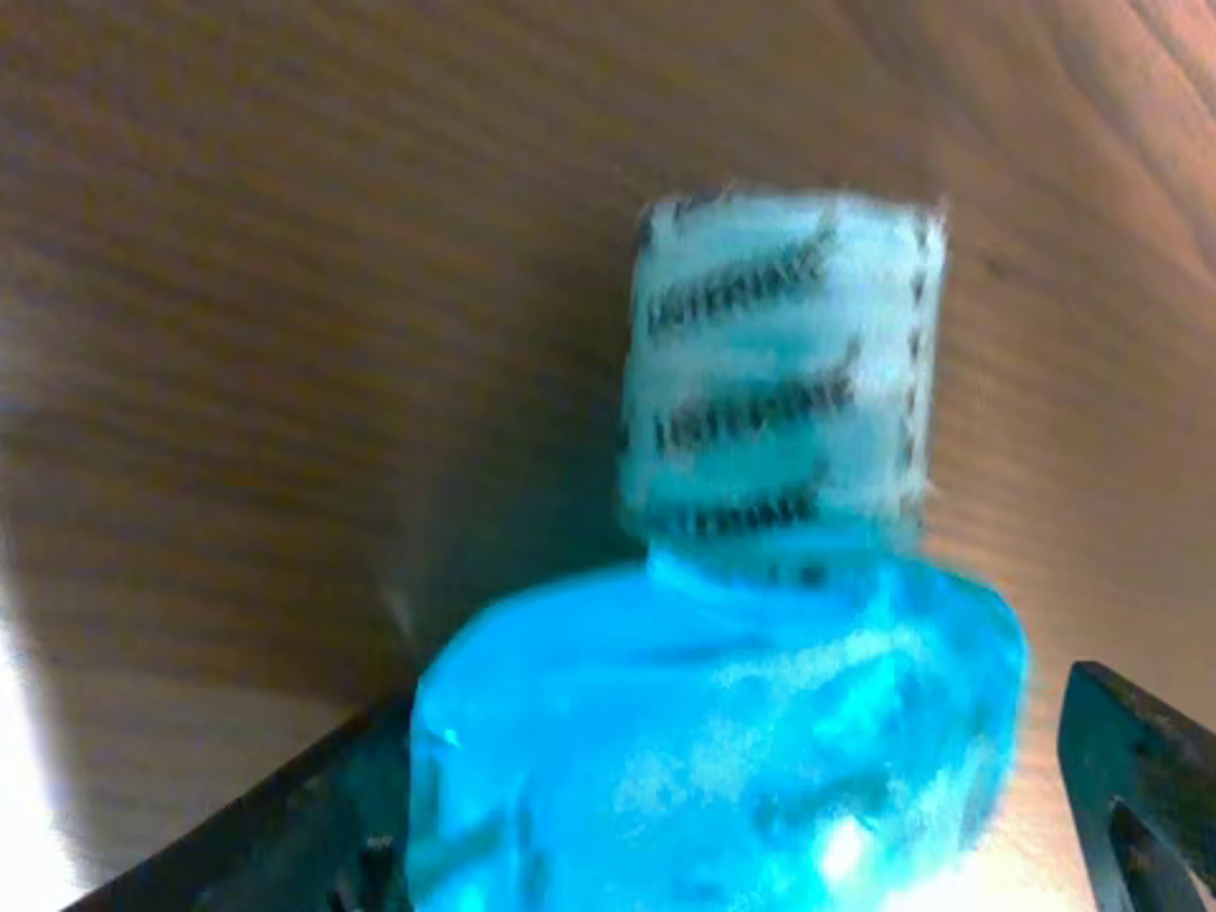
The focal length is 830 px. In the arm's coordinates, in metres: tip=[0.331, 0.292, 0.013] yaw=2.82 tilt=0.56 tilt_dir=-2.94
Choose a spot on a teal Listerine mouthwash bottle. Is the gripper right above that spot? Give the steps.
Teal Listerine mouthwash bottle: pixel (713, 720)
Going straight down, the gripper lands at: (722, 754)
Error right in the picture ≈ -0.007 m
Error up in the picture ≈ 0.010 m
Picture right, in the arm's axes = (cos(yaw), sin(yaw)) = (cos(2.82), sin(2.82)) = (-0.949, 0.316)
Picture up, in the arm's axes = (-sin(yaw), cos(yaw)) = (-0.316, -0.949)
Move = error right × picture right + error up × picture up = -0.007 × (-0.949, 0.316) + 0.010 × (-0.316, -0.949) = (0.003, -0.012) m
Goal = tip + move = (0.331, 0.292) + (0.003, -0.012) = (0.334, 0.280) m
Length of the move = √(0.003² + (-0.012)²) = 0.012 m
Lined up (within 0.02 m)? 0.012 < 0.02, so yes
